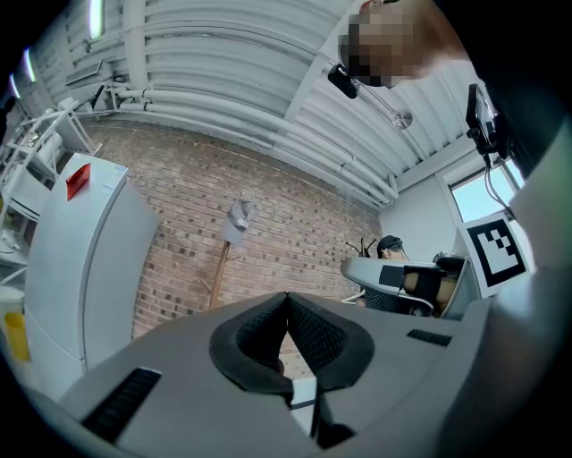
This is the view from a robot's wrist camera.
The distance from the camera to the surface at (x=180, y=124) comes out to 3.5 feet.
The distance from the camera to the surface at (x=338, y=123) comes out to 4.2 feet.
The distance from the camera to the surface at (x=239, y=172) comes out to 4.1 feet.
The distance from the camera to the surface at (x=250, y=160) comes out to 4.4 feet.
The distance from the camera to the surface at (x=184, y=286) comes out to 2.5 feet.
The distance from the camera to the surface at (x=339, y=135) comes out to 4.6 feet.
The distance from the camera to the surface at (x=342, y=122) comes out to 4.1 feet.
